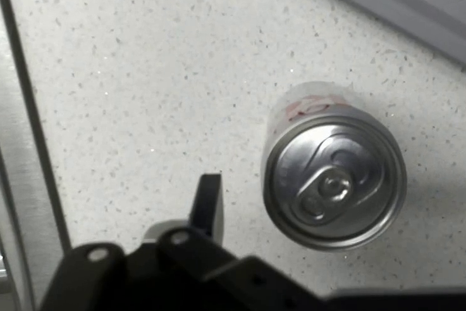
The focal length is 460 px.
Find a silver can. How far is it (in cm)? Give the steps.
Position in the image: (333, 165)
Edge pixels: (262, 166), (404, 166)
Span in the image = 404 - 262 = 142 px
True span ≈ 5.6 cm
Distance from the camera = focal length · true span / span in the image = 460 · 5.6 / 142 = 18.1 cm
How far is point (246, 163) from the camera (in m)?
0.279
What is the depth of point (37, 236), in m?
0.298
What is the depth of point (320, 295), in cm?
29.5
